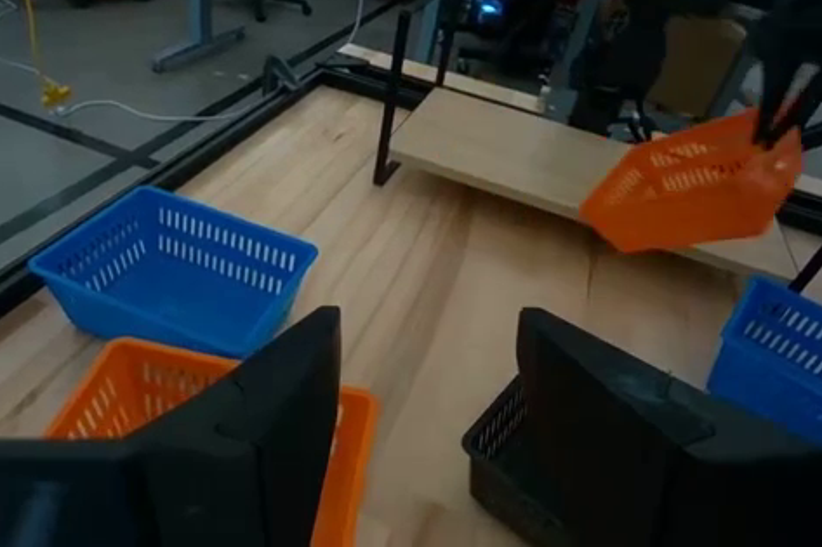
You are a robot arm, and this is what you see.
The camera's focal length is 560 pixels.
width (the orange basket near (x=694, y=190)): 9.4 centimeters
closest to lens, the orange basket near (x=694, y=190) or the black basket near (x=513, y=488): the black basket
